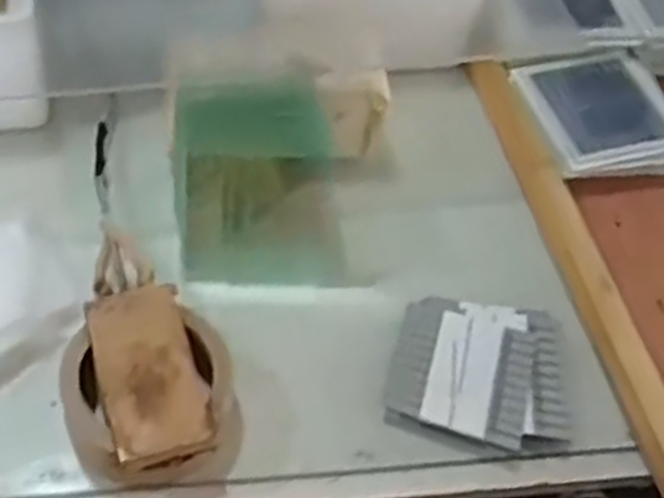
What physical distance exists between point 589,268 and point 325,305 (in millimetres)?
168

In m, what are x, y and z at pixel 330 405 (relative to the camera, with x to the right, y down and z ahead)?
(-0.002, 0.089, 0.522)

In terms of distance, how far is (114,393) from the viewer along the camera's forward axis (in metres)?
0.47

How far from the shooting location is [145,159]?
0.62 m

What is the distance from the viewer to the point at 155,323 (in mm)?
496

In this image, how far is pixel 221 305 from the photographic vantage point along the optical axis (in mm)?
541

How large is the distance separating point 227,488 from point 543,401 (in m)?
0.19

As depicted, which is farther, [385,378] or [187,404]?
[385,378]

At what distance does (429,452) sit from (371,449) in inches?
1.25

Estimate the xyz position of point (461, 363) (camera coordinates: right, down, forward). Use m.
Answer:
(0.073, 0.066, 0.537)

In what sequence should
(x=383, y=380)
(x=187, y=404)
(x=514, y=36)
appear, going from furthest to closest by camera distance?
(x=514, y=36)
(x=383, y=380)
(x=187, y=404)

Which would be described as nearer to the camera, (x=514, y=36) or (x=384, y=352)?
(x=384, y=352)

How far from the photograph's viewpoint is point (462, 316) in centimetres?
56.1

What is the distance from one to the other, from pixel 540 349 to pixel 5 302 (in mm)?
319

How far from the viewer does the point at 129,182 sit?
0.61 metres

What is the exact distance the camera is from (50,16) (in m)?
0.66

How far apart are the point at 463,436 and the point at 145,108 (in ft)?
1.03

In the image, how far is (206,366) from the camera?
488mm

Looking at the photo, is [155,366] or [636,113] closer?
[155,366]

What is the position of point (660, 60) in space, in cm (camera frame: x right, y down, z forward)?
(24.9, -14.6, 71.5)

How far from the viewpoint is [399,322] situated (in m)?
0.55

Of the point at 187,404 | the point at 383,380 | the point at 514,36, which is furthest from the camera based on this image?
the point at 514,36

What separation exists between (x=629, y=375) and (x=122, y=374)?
288 millimetres
